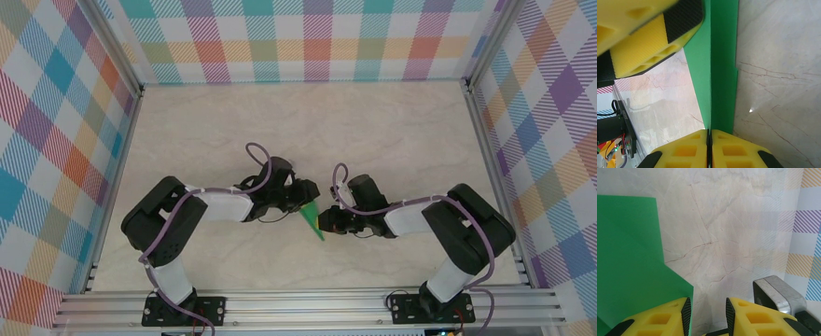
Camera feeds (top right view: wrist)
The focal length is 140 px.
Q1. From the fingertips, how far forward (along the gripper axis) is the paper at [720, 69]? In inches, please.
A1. 0.4 inches

